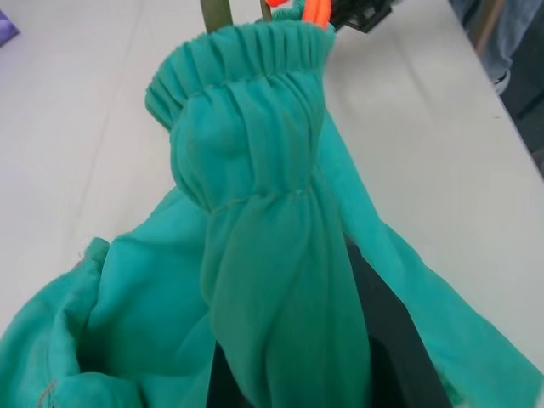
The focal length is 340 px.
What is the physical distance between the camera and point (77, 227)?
0.936 feet

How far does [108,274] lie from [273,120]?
5.23 inches

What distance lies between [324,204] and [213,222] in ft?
0.066

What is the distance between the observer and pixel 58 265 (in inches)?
10.60

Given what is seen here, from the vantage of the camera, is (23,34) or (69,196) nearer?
(69,196)

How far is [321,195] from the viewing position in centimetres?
6.1

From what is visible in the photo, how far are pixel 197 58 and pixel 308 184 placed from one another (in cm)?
3.1

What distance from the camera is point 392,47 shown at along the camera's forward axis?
0.330 meters

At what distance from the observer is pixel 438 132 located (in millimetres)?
275

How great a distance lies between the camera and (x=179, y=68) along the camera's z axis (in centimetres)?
6.1

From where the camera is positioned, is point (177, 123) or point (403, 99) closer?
point (177, 123)

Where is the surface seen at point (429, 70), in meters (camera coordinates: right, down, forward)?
(0.148, -0.127, 0.311)

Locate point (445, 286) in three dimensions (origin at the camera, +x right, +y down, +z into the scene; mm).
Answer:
(92, 42, 175)

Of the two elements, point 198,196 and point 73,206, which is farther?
point 73,206

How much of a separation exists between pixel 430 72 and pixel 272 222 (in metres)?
0.319

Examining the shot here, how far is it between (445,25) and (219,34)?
0.362 metres

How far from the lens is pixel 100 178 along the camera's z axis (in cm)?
30.9

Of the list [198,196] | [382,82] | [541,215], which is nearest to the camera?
[198,196]

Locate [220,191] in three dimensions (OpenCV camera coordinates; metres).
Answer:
(-0.009, -0.003, 0.060)

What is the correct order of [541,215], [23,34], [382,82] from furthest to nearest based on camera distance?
[23,34] → [382,82] → [541,215]

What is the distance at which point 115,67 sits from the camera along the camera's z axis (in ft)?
1.274

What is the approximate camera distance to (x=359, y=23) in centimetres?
24.2

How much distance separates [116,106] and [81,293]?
0.258 metres
